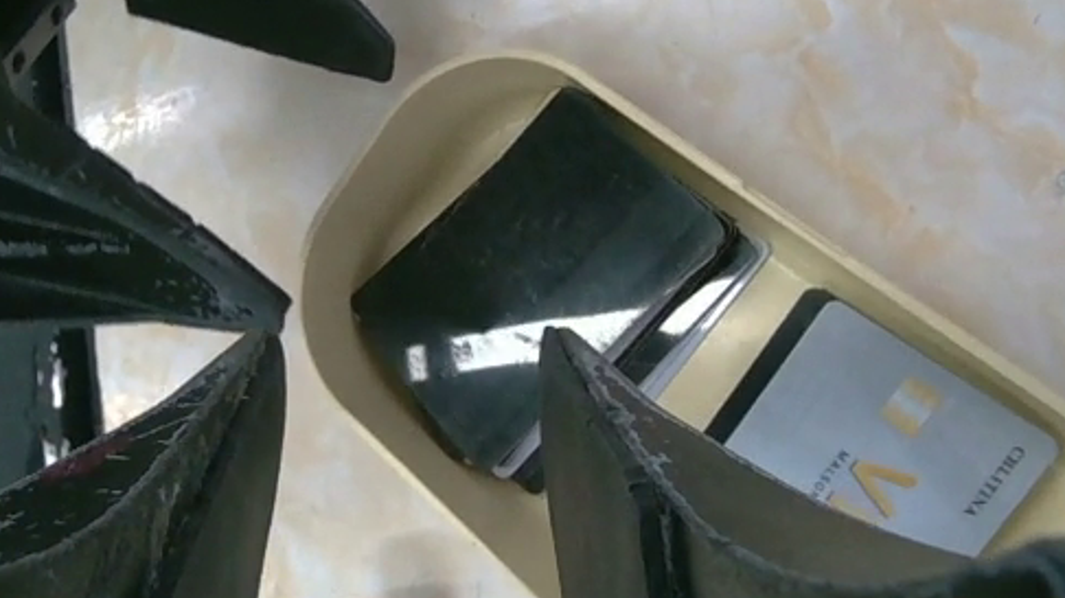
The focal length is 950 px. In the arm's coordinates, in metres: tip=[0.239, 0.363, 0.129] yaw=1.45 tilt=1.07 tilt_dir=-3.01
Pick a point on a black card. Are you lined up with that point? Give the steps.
Black card: at (575, 237)
Going straight down, the gripper lands at: (593, 351)
Offset right in the image ≈ 0.002 m
Offset up in the image ≈ 0.027 m
Image right, in the arm's axes = (cos(yaw), sin(yaw)) = (cos(1.45), sin(1.45)) = (0.121, 0.993)
Image up, in the arm's axes = (-sin(yaw), cos(yaw)) = (-0.993, 0.121)
Move = offset right × image right + offset up × image up = 0.002 × (0.121, 0.993) + 0.027 × (-0.993, 0.121) = (-0.027, 0.005) m
New position = tip + move = (0.239, 0.363) + (-0.027, 0.005) = (0.212, 0.368) m
Length of the move = √((-0.027)² + 0.005²) = 0.027 m
Lined up (within 0.02 m)? 0.027 ≥ 0.02, so no
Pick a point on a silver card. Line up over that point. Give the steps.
Silver card: at (871, 428)
Going straight down, the gripper lands at: (593, 351)
Offset right in the image ≈ 0.066 m
Offset up in the image ≈ -0.017 m
Image right, in the arm's axes = (cos(yaw), sin(yaw)) = (cos(1.45), sin(1.45)) = (0.121, 0.993)
Image up, in the arm's axes = (-sin(yaw), cos(yaw)) = (-0.993, 0.121)
Move = offset right × image right + offset up × image up = 0.066 × (0.121, 0.993) + (-0.017) × (-0.993, 0.121) = (0.025, 0.063) m
New position = tip + move = (0.239, 0.363) + (0.025, 0.063) = (0.264, 0.426) m
Length of the move = √(0.025² + 0.063²) = 0.068 m
Lined up to begin with (within 0.02 m)? 0.068 ≥ 0.02, so no
